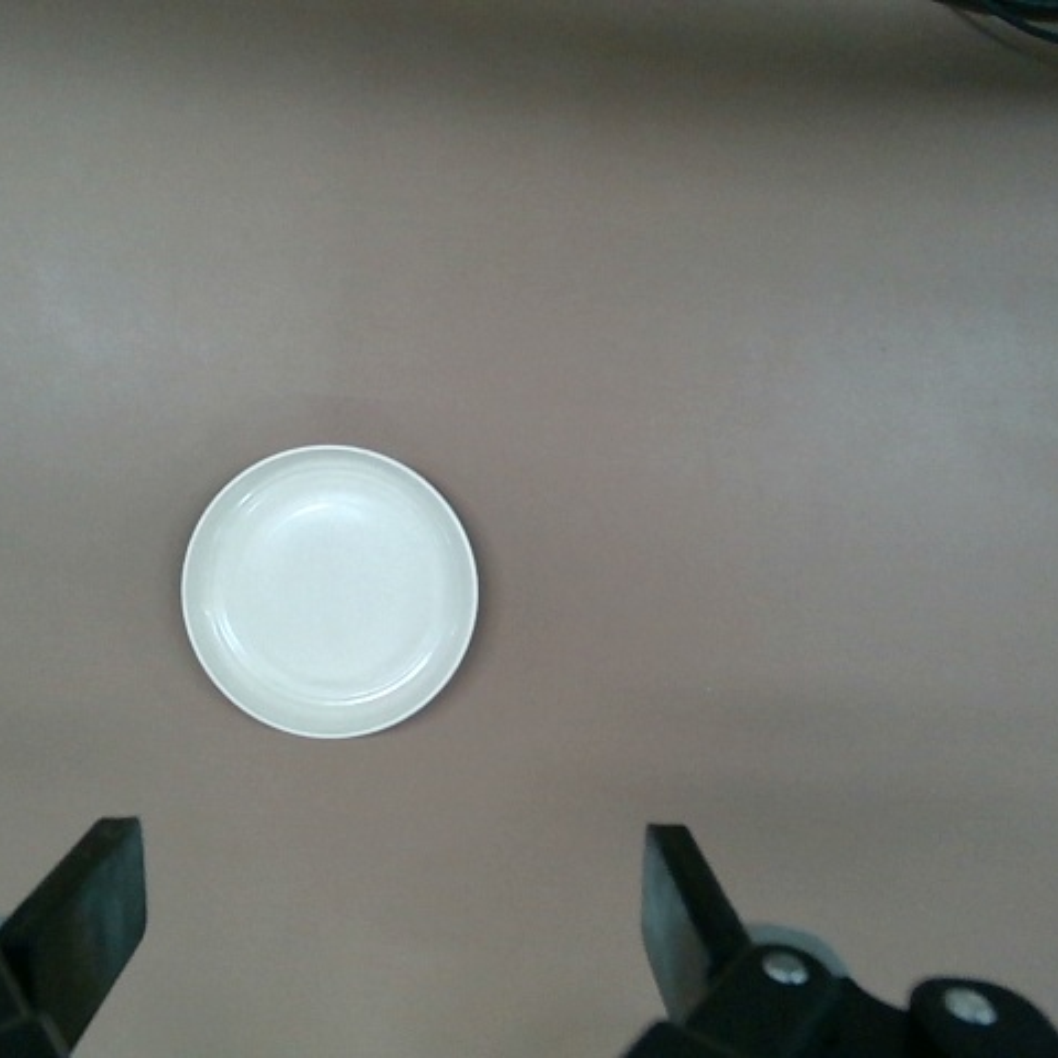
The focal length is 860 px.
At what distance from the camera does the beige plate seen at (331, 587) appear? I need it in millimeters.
Approx. 595 millimeters
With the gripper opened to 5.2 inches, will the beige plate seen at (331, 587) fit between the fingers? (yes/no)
No
